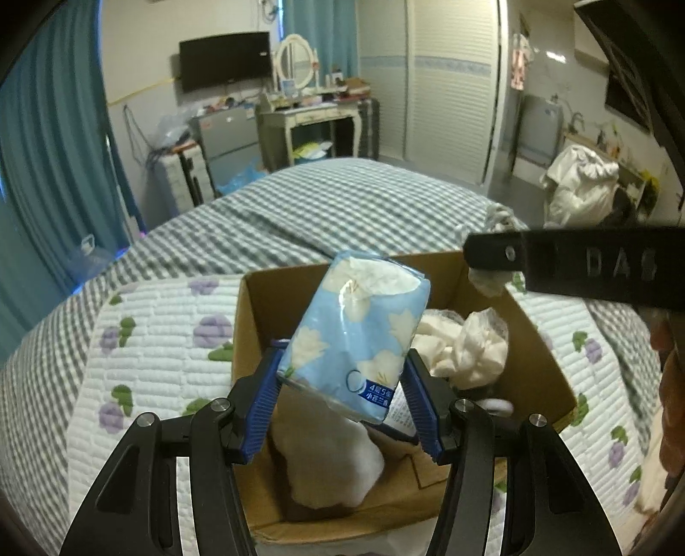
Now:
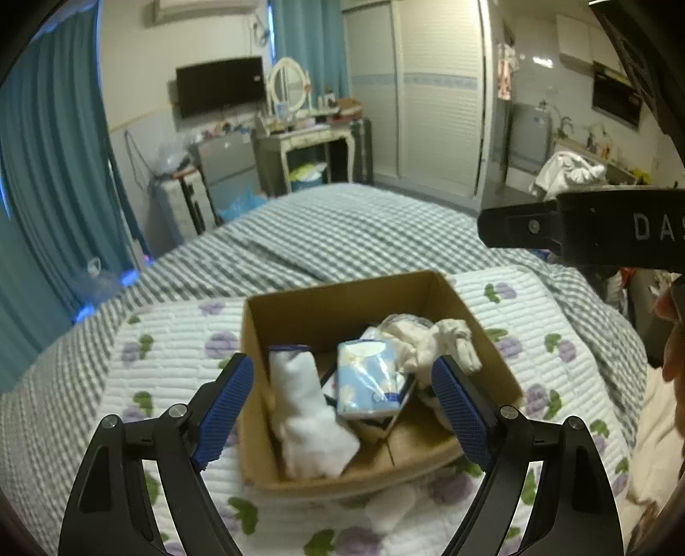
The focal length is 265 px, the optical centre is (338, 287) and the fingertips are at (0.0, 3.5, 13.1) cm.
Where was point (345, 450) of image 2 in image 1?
[368, 471]
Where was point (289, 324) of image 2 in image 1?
[293, 307]
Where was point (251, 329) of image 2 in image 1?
[248, 311]
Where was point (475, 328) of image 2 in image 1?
[519, 322]
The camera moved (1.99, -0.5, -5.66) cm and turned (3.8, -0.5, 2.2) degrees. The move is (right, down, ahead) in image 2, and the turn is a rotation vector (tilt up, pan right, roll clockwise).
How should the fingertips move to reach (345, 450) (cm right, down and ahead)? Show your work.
Same point in image 1: (368, 471)
Lens distortion: too large to triangulate
Depth by eye: about 19.0 cm
Right of the camera: about 0.6 cm
Down from the camera: about 13.5 cm
From the fingertips = (right, down, depth) - fingertips = (0.6, 13.5, 19.0) - (0.0, 3.5, 13.1) = (0.6, 10.0, 5.9) cm
Is that point where the fingertips would close? no
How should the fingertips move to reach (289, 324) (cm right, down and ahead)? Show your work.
Same point in image 1: (293, 307)
Lens distortion: small
Corrected for the turn = (293, 307) rotated by (-3.8, 0.5, -2.2) degrees = (296, 326)
Shift in x = 296 - 289 = 7 px, too small to triangulate
Depth by eye: about 28.5 cm
Right of the camera: about -5.4 cm
Down from the camera: about 4.1 cm
From the fingertips = (right, down, depth) - fingertips = (-5.4, 4.1, 28.5) - (0.0, 3.5, 13.1) = (-5.4, 0.6, 15.4) cm
Is that point where the fingertips would close? no
